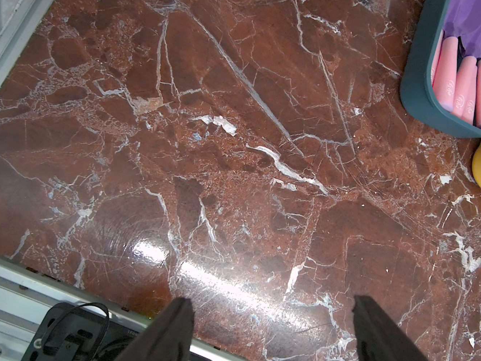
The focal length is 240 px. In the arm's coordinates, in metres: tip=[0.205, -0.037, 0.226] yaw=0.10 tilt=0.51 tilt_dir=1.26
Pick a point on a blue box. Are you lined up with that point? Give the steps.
Blue box: at (414, 69)
Where the gripper would land: (233, 214)
Error right in the image ≈ 0.232 m
Error up in the image ≈ 0.176 m
Image right, in the arm's axes = (cos(yaw), sin(yaw)) = (cos(0.10), sin(0.10)) = (0.995, 0.100)
Image up, in the arm's axes = (-sin(yaw), cos(yaw)) = (-0.100, 0.995)
Move = error right · image right + error up · image up = 0.232 · (0.995, 0.100) + 0.176 · (-0.100, 0.995) = (0.213, 0.198) m
Goal = tip + move = (0.205, -0.037) + (0.213, 0.198) = (0.418, 0.161) m
Distance to move = √(0.213² + 0.198²) = 0.291 m
Lined up (within 0.02 m)? 0.291 ≥ 0.02, so no
